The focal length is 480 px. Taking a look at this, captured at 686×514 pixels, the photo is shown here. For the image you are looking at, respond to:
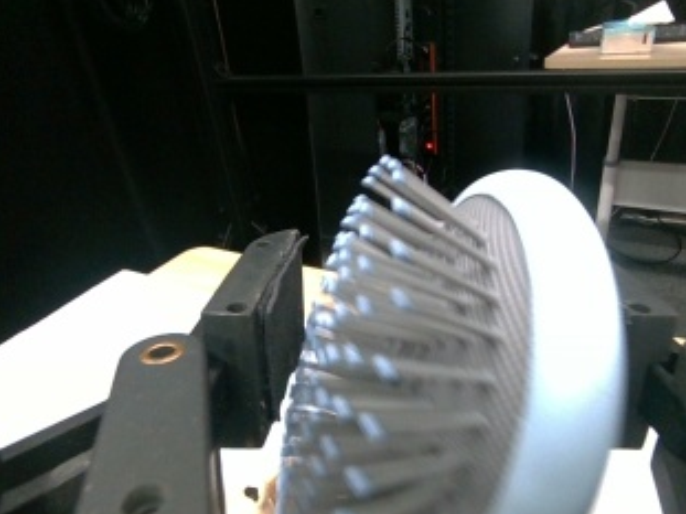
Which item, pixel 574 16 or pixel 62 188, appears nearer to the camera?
pixel 62 188

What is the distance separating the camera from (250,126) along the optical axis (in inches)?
56.57

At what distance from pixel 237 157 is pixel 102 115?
1.230 feet

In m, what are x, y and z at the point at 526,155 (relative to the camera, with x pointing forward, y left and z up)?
(1.599, -0.629, 0.348)

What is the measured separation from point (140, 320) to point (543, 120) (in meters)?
1.433

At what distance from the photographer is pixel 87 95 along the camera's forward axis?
47.08 inches

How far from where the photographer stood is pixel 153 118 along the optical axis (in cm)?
135.7

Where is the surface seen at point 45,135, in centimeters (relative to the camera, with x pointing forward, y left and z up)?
(112.7, 67.1, 27.5)

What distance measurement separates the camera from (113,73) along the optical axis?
1244 millimetres

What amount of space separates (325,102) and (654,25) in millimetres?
805

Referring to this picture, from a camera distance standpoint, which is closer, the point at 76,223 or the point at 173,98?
the point at 76,223

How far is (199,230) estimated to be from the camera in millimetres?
1563

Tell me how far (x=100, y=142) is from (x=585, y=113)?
1367 millimetres

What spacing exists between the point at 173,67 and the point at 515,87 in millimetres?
955

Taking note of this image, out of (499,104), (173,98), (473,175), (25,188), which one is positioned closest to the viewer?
(25,188)

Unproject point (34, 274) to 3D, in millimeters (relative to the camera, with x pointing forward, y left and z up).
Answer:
(1146, 706, -41)

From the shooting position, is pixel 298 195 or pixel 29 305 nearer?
pixel 29 305

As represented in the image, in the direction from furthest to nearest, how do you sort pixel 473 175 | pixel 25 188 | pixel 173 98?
pixel 473 175 → pixel 173 98 → pixel 25 188

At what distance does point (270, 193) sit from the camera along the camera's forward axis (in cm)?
152.7

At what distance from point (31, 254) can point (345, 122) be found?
86.9cm

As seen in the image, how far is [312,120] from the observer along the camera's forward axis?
1.337 m

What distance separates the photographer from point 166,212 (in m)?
1.448

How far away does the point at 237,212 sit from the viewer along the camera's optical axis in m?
1.530
